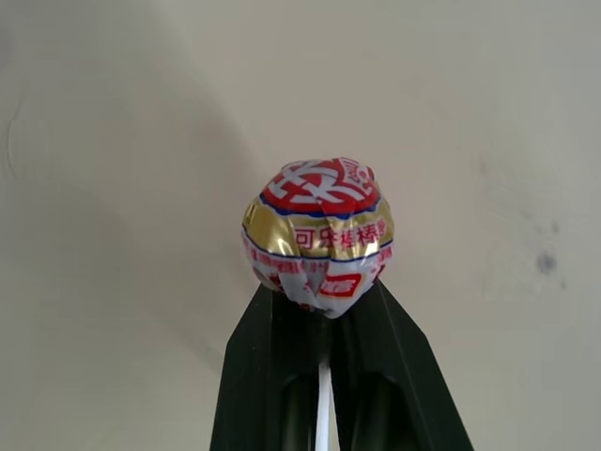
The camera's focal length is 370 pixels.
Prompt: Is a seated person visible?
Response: nope

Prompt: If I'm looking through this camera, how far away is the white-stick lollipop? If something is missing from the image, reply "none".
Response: 0.064 meters.

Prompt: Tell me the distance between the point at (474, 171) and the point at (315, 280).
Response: Just about 0.109 meters.

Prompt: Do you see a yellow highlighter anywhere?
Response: nope

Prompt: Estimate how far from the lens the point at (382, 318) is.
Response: Roughly 0.069 meters from the viewpoint.

